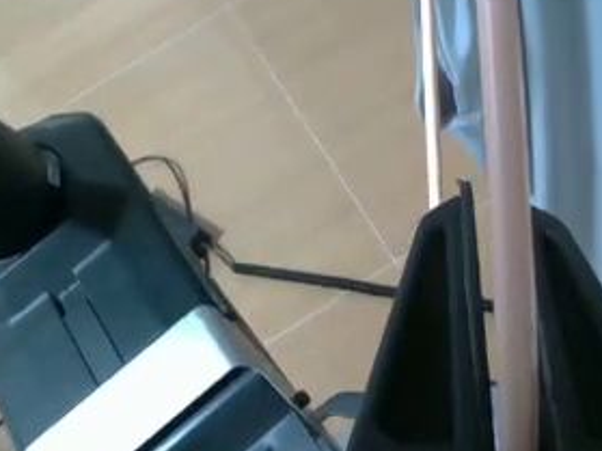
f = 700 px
- What is the true 3D distance from the surface at [378, 160] to the surface at [186, 124]? Give it in metres.
- 0.45 meters.
- If I'm looking through this camera, how far away is the surface at [380, 132]? Give it in metres.
- 1.34 meters.
- please estimate depth for the surface at [361, 253]
Give it in metres.
- 1.26 meters.
